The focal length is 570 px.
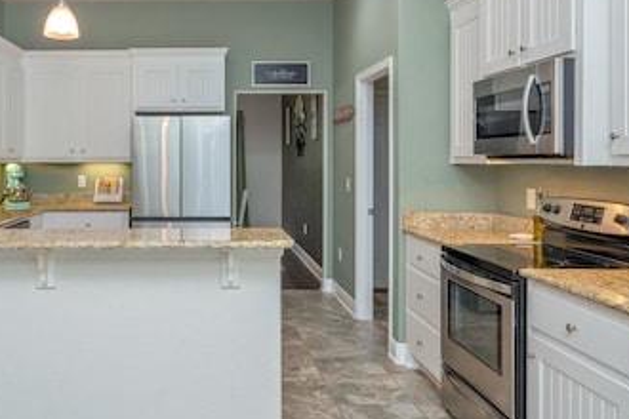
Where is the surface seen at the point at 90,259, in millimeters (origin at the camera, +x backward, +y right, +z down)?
(-2076, -856, 192)

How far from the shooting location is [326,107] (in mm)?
5771

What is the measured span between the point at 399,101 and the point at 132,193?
2.49 metres

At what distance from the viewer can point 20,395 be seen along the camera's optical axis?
2085 mm

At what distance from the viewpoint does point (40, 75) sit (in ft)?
16.2

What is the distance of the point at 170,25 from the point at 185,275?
398cm

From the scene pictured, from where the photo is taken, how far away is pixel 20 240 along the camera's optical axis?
6.20ft

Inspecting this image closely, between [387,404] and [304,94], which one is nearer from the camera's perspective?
[387,404]

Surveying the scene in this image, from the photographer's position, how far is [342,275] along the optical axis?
17.8 ft

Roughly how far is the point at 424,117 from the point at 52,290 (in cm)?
260

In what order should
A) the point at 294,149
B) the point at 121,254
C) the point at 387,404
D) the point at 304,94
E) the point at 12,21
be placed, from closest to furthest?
the point at 121,254, the point at 387,404, the point at 12,21, the point at 304,94, the point at 294,149

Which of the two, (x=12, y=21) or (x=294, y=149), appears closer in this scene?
(x=12, y=21)

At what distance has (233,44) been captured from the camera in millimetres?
5495

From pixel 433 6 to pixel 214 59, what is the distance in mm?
2155

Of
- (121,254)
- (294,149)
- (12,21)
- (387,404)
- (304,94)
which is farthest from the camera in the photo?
(294,149)

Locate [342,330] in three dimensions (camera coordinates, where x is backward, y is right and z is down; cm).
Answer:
(-461, 18, 93)

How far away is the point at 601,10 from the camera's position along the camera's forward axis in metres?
2.36

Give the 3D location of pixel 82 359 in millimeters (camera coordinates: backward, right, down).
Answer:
(-2111, -891, 570)

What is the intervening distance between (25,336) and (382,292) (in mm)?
4283

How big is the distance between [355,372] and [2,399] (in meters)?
2.22

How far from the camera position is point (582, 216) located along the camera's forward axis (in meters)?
2.87

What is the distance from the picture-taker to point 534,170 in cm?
348
